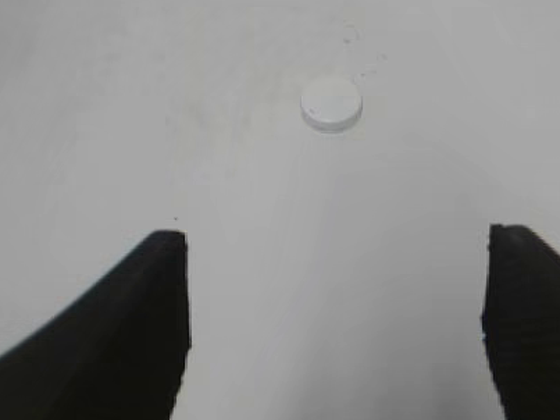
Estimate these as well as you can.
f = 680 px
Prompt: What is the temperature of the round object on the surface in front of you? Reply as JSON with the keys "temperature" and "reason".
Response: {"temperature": null, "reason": "I can't tell an object's temperature from a photo."}

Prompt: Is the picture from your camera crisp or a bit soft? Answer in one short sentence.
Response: The picture is a bit soft and low in detail.

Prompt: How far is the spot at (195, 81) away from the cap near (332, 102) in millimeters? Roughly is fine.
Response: ~93 mm

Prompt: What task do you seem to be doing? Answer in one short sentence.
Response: I may be about to pick up the small round white object, as my gripper is open and facing it, but I can't be sure from one photo.

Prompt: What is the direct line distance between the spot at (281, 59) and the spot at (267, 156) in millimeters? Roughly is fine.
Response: Just about 81 mm.

